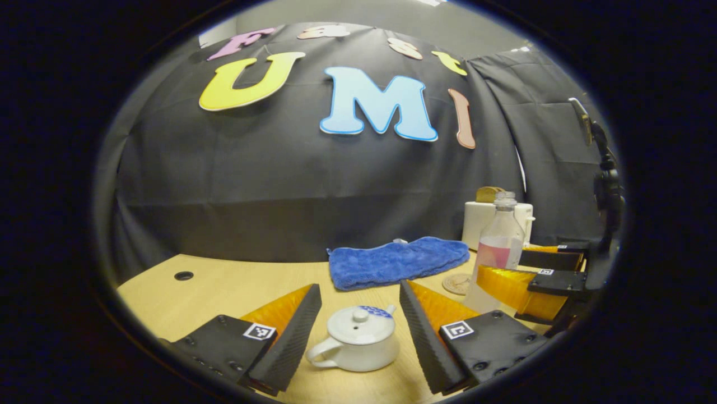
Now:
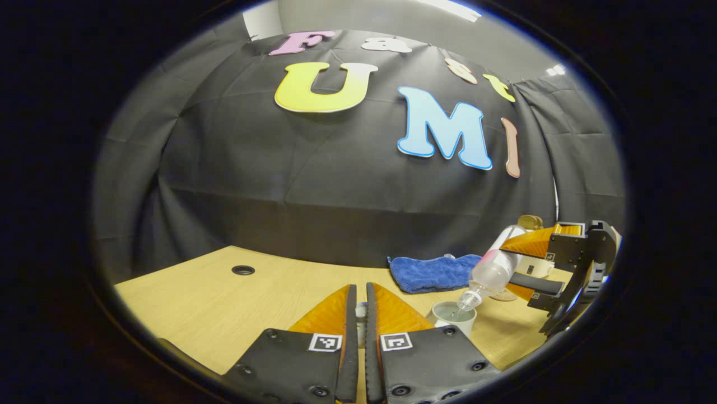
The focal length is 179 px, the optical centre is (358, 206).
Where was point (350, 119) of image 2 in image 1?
[271, 108]
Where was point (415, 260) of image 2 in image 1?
[357, 250]
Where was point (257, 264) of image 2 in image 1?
[197, 268]
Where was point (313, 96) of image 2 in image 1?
[233, 92]
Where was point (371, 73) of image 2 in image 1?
[297, 59]
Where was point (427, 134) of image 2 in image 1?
[355, 110]
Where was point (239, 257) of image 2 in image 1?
[183, 264]
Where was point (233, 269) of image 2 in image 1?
[175, 276]
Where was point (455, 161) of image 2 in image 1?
[391, 135]
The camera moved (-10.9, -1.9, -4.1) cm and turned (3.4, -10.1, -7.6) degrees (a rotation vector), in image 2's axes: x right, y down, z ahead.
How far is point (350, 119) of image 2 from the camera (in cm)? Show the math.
In image 1: (271, 108)
Lens distortion: too large to triangulate
Estimated depth ≈ 47.3 cm
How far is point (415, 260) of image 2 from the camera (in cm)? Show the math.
In image 1: (357, 250)
Lens distortion: too large to triangulate
Estimated depth ≈ 48.6 cm
